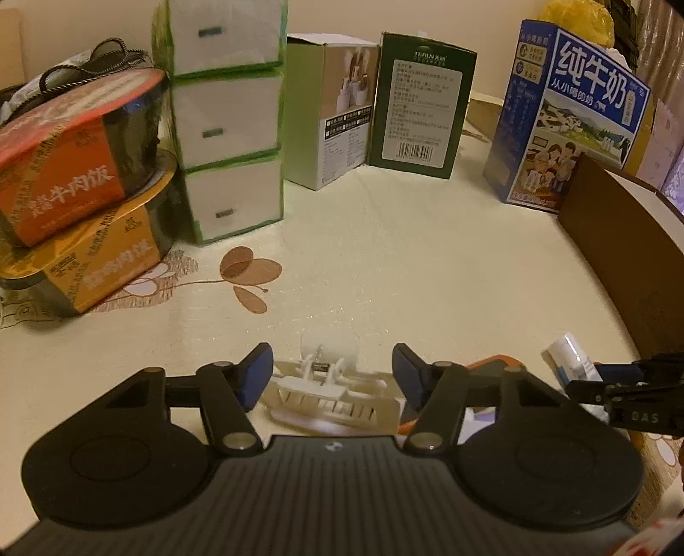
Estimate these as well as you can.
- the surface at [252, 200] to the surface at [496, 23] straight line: 130.5 centimeters
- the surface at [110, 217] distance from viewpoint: 20.4 centimeters
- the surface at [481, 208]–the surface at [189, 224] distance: 36.8 centimeters
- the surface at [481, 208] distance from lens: 40.0 centimeters
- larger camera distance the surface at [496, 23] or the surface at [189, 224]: The surface at [496, 23]
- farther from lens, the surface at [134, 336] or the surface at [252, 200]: The surface at [252, 200]
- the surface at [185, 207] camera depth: 27.8 centimeters
